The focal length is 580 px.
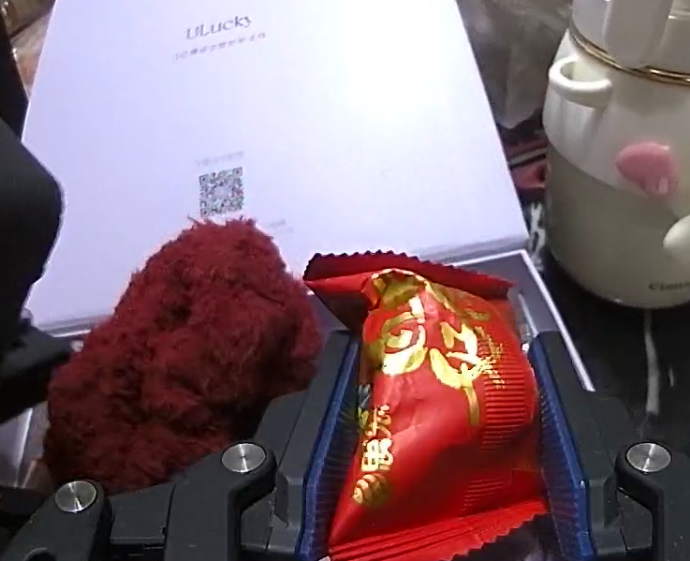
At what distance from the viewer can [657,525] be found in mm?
64

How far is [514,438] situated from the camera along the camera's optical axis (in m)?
0.097

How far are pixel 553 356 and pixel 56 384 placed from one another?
0.139 meters

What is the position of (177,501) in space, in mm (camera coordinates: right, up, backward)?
(-25, -32, -77)

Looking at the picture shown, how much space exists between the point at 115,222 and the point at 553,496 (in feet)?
0.650

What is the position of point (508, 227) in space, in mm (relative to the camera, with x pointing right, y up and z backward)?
(59, 19, -201)

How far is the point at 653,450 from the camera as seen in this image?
3.00 inches

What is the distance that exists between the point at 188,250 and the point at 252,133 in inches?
3.05

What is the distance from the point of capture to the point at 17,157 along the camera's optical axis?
0.072m

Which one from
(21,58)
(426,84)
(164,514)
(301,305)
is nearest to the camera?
(164,514)

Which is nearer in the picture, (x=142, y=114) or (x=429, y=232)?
(x=429, y=232)

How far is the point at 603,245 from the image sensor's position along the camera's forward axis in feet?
0.675

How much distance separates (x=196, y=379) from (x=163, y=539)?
0.077 metres

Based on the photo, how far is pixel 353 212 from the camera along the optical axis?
212 millimetres

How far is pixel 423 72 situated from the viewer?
0.738 feet

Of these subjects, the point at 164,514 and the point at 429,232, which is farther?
the point at 429,232

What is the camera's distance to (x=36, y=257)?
7.3 cm

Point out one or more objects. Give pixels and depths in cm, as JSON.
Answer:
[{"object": "red snack packet", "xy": [435, 398], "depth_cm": 9.4}]
